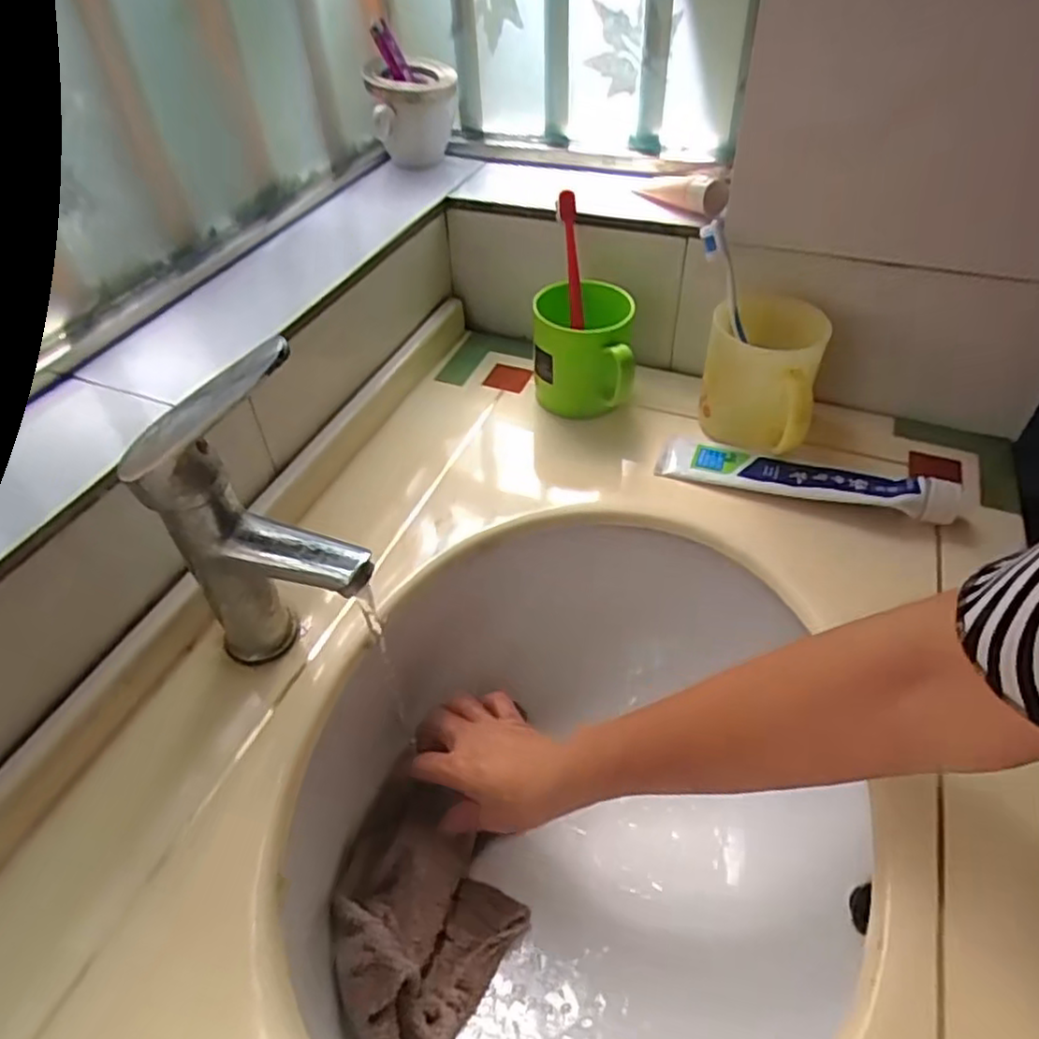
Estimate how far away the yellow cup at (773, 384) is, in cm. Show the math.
Endpoints: (779, 295), (744, 450)
Physical size ≈ 13.1 cm
Size in the image = sqrt((779 - 744)^2 + (450 - 295)^2) = 159 px
Focal length ≈ 690 px
Distance from the camera = focal length * physical size / size in the image = 690 * 13.1 / 159 = 56.8 cm
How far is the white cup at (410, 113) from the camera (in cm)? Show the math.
Endpoints: (411, 57), (411, 169)
Physical size ≈ 10.8 cm
Size in the image = 169 - 57 = 112 px
Distance from the camera = focal length * physical size / size in the image = 690 * 10.8 / 112 = 66.5 cm
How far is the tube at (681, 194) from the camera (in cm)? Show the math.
Endpoints: (636, 189), (728, 200)
Physical size ≈ 8.0 cm
Size in the image = sqrt((728 - 636)^2 + (200 - 189)^2) = 93 px
Distance from the camera = focal length * physical size / size in the image = 690 * 8.0 / 93 = 59.4 cm
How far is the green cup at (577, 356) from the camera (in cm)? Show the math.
Endpoints: (583, 279), (583, 419)
Physical size ≈ 12.2 cm
Size in the image = 419 - 279 = 140 px
Distance from the camera = focal length * physical size / size in the image = 690 * 12.2 / 140 = 60.1 cm
